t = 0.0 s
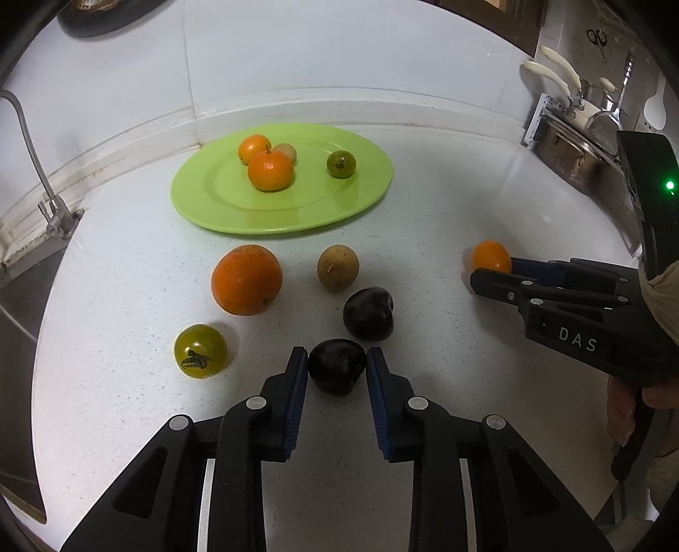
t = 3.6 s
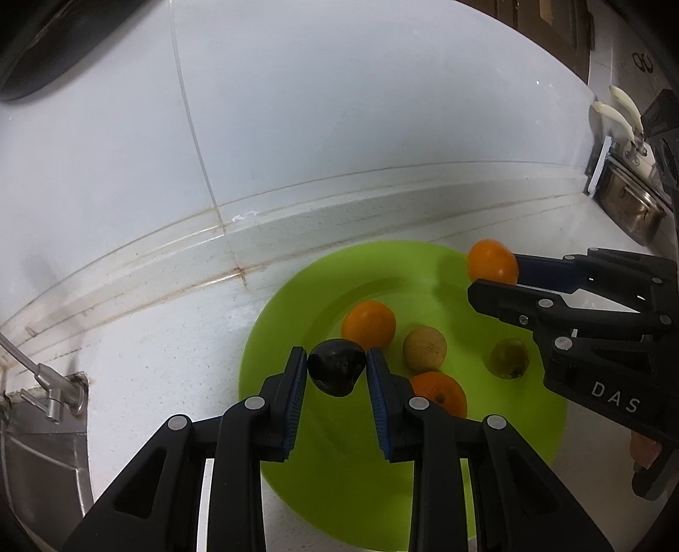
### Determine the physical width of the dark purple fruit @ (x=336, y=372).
0.026 metres.

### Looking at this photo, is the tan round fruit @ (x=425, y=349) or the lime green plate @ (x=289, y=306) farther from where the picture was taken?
The lime green plate.

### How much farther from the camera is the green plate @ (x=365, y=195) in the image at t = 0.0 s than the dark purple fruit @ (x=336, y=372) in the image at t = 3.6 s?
0.090 metres.

